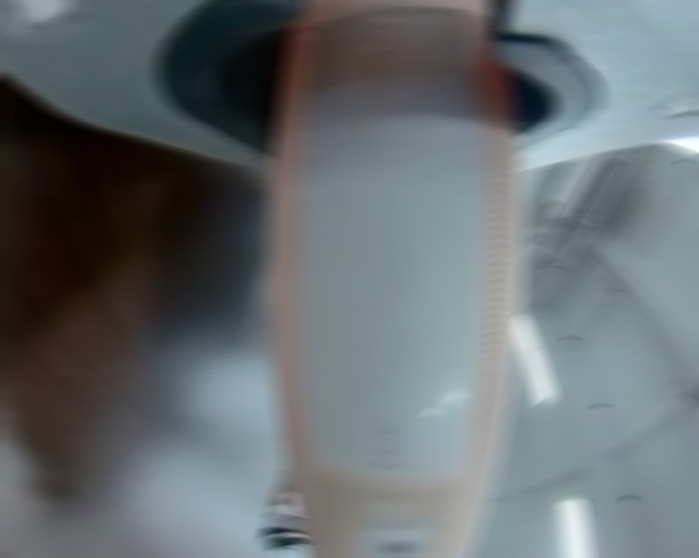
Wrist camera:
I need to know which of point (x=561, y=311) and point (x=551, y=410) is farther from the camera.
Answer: Point (x=561, y=311) is farther.
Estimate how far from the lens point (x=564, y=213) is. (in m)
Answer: Point (x=564, y=213) sits about 2.55 meters away.
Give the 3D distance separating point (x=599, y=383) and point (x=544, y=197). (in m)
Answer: Roughly 2.60 meters.
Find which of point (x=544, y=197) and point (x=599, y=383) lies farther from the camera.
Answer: The more distant is point (x=544, y=197).
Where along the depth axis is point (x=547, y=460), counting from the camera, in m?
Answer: The camera is 2.23 meters from point (x=547, y=460).
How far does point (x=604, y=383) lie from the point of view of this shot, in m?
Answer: 1.87 meters or so.
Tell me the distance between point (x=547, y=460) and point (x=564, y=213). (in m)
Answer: Best guess: 3.35 meters.
